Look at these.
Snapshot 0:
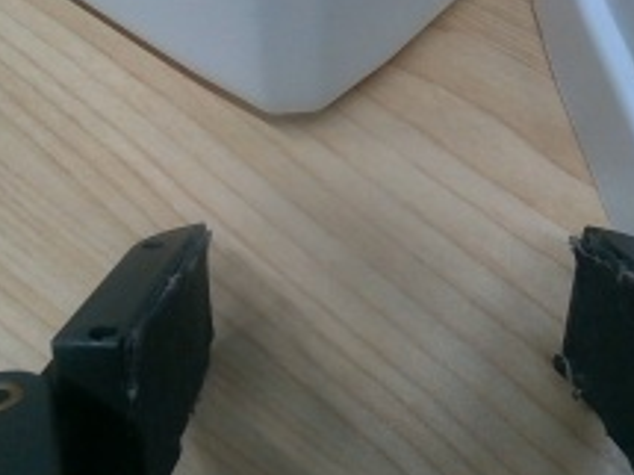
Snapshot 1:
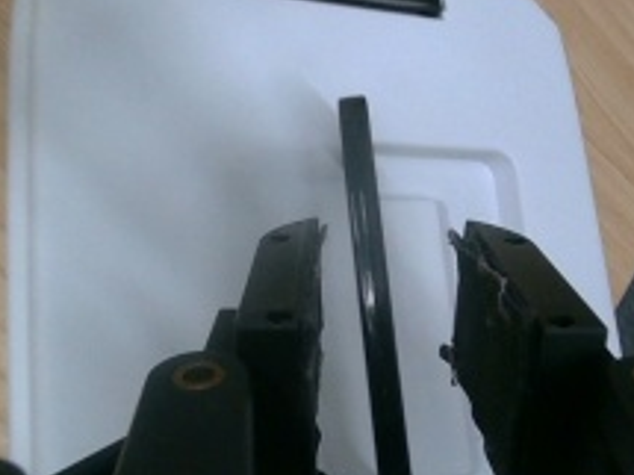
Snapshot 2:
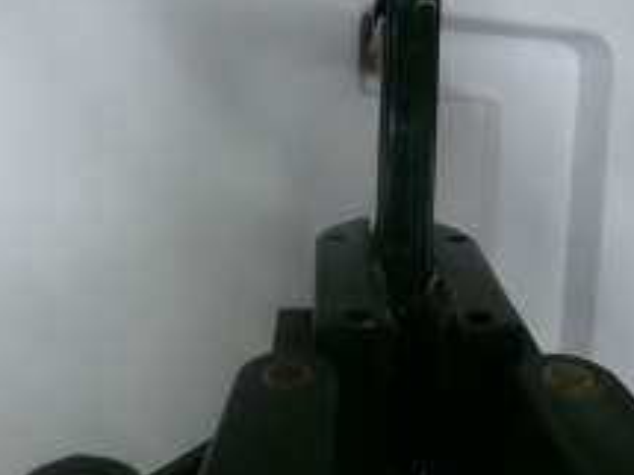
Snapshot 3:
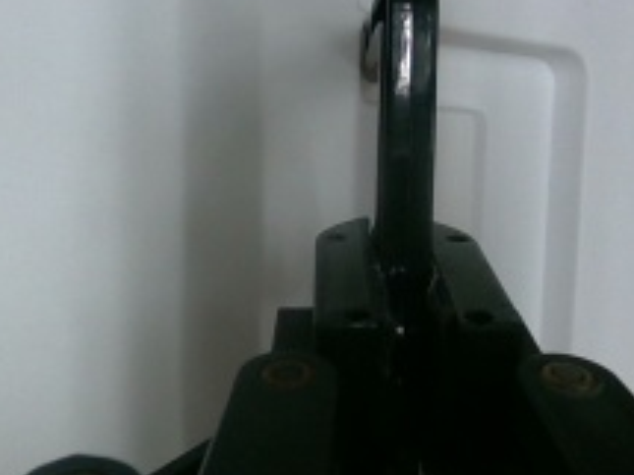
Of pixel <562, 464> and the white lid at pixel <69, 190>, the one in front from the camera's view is pixel <562, 464>.
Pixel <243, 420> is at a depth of 66 millimetres.
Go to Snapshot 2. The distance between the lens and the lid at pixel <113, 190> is 148 millimetres.
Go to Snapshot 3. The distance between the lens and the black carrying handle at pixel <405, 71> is 86 millimetres.
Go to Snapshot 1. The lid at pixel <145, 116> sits 163 millimetres from the camera.
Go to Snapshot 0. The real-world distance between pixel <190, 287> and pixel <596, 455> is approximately 68 millimetres.
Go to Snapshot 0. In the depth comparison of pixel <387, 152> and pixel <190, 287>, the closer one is pixel <190, 287>.
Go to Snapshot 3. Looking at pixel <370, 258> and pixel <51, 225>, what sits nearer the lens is pixel <370, 258>.
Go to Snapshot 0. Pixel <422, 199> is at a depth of 122 millimetres.
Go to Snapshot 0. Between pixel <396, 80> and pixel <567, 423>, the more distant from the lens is pixel <396, 80>.
